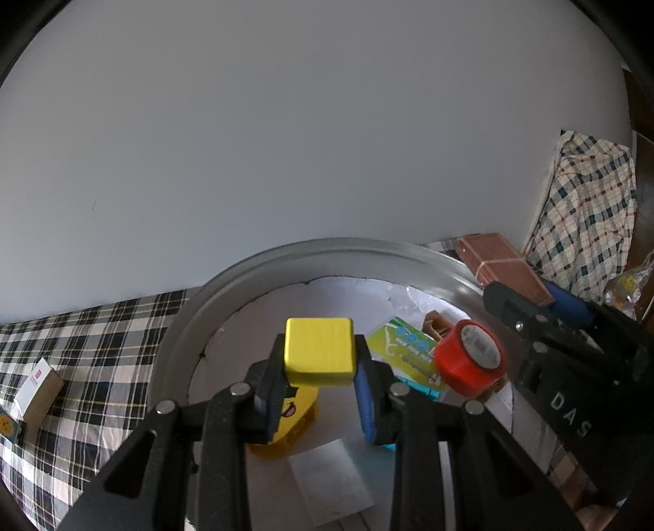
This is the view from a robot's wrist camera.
- Does the yellow block at 319,349 sit sideways between the red tape roll and the image's left edge?
Options: yes | no
- yes
- Would sliding the yellow block at 319,349 a little leftward in the image bring it nearer to the red tape roll?
Options: no | yes
- no
